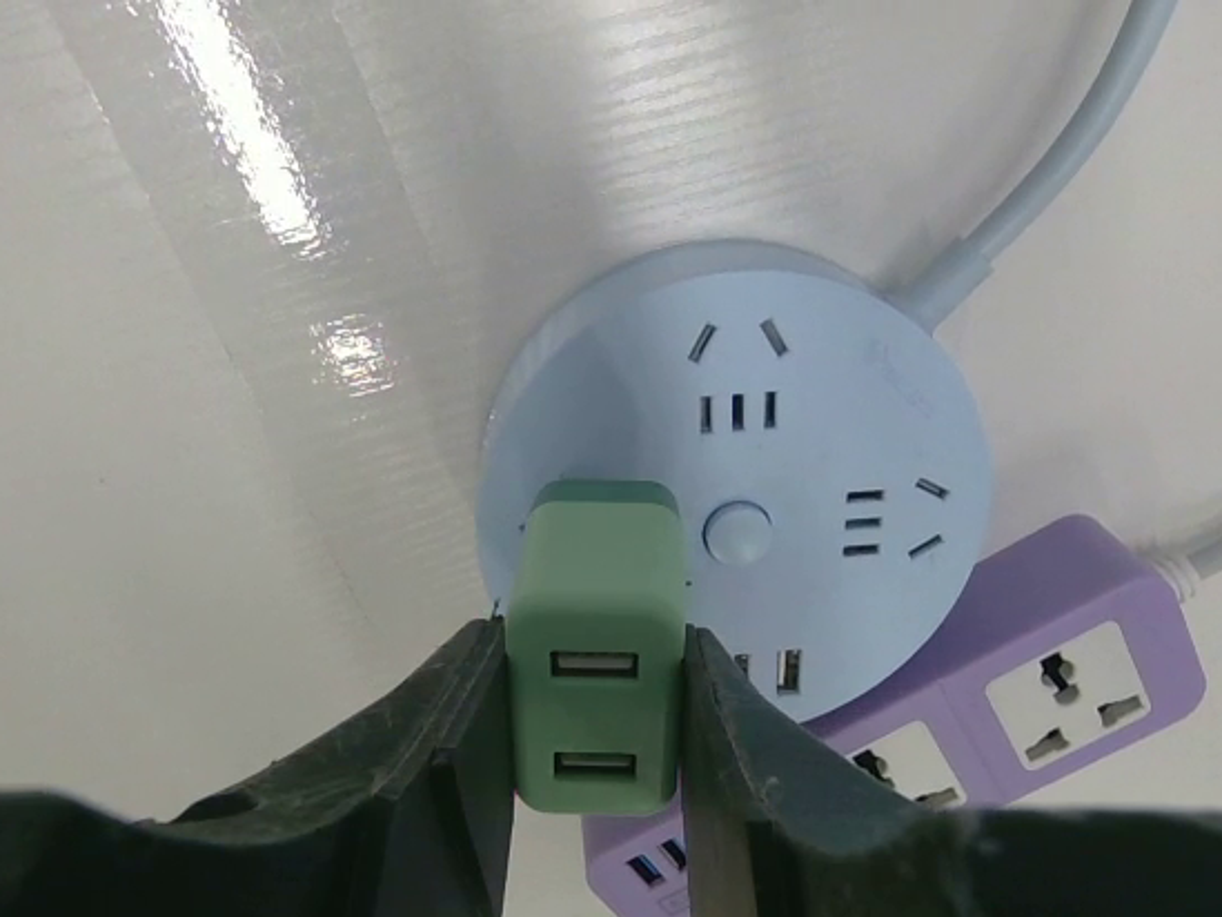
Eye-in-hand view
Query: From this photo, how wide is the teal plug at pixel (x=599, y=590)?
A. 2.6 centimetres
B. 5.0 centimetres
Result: A
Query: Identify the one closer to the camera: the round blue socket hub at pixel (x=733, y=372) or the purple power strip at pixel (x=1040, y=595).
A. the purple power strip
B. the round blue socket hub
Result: B
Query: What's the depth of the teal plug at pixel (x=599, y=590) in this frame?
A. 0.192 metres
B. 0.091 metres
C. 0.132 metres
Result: C
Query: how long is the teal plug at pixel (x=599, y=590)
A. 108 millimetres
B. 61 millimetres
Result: B
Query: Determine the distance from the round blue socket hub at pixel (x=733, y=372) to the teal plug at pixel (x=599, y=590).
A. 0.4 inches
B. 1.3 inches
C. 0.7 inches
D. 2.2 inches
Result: D
